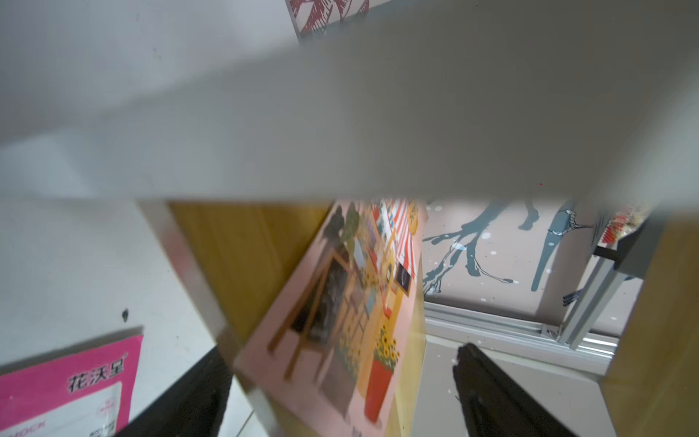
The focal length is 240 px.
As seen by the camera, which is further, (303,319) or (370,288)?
(370,288)

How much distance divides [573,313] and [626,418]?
35.1 cm

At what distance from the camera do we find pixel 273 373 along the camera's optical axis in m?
0.065

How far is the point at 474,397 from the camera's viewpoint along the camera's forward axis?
8.3cm

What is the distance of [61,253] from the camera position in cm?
13.9

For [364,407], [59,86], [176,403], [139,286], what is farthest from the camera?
[139,286]

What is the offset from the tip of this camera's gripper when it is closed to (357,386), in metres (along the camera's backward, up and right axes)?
(-0.012, -0.021, 0.005)

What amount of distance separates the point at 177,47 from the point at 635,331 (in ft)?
1.360

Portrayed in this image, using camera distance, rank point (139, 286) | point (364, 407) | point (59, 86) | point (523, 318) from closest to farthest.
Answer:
point (364, 407)
point (59, 86)
point (139, 286)
point (523, 318)

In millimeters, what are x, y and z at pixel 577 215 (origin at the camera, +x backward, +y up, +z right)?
(-411, -2, 391)

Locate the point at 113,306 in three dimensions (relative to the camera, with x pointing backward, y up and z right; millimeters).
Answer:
(-160, -57, -152)

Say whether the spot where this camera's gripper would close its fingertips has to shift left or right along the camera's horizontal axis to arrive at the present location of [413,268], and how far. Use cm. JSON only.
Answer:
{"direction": "right", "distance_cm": 5.3}

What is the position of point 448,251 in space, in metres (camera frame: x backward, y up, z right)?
(-0.579, -0.083, 0.244)

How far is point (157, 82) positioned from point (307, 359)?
0.683 ft

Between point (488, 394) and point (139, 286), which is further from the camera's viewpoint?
point (139, 286)

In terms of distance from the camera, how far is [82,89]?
144mm

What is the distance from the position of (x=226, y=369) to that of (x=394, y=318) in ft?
0.316

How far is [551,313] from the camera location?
0.576m

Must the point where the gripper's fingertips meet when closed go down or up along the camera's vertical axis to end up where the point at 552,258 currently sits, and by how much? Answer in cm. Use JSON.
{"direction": "down", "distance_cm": 3.2}

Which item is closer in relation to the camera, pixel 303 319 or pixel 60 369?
pixel 303 319

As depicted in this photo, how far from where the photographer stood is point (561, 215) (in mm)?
421

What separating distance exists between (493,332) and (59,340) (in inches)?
29.33

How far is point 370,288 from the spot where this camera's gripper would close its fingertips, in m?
0.031

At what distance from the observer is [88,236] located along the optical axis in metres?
0.149

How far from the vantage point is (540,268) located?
51.1 centimetres

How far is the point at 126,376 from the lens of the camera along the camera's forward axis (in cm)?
16.7

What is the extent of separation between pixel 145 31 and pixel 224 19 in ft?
0.255
